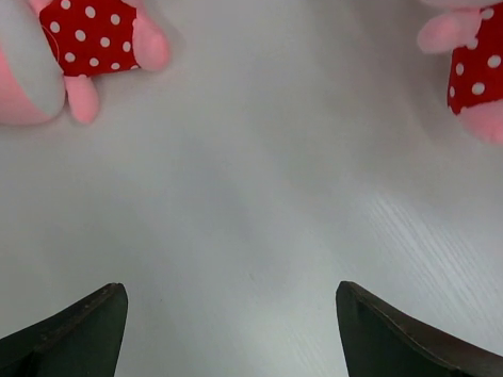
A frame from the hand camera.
### If this image were displayed normally, would the pink doll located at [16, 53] show up on the right or left half?
left

### From the camera's view, is it false that the pink doll is to the right of the gripper?
yes

